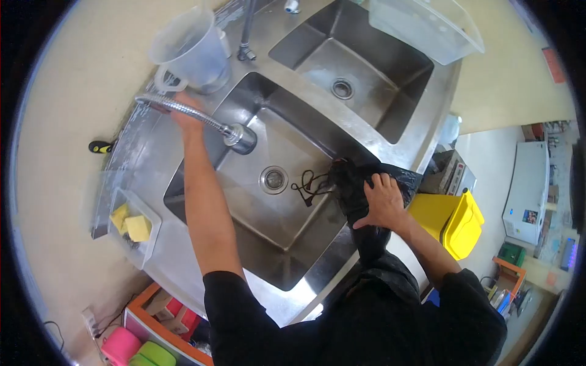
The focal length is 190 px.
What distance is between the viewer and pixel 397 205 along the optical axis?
0.361 metres

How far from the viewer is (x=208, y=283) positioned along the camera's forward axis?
0.228 metres

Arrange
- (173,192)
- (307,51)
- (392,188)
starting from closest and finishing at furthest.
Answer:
(392,188), (173,192), (307,51)

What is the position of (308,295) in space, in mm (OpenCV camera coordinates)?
(31, 323, 484)

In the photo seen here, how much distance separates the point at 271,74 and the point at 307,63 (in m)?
0.406

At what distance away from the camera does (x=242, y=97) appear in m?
0.675

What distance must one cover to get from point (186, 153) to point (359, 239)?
0.450m

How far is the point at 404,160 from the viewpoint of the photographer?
1.548ft

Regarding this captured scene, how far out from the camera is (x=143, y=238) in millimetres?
405

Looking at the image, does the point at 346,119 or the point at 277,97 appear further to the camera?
the point at 277,97

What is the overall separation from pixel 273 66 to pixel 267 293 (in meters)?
0.639

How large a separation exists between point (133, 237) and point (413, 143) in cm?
90.5

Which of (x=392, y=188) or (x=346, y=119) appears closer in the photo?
(x=392, y=188)

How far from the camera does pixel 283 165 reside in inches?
30.01

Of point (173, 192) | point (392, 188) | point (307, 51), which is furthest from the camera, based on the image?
point (307, 51)

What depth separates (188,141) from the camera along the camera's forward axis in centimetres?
31.4

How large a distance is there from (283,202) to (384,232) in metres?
0.447

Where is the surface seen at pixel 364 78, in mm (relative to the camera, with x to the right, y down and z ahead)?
(326, -530, 781)

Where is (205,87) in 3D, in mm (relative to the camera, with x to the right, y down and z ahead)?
(-234, -249, 387)

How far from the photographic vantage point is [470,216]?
2.814 ft

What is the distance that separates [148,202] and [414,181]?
30.55 inches

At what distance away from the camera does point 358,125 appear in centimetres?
46.3
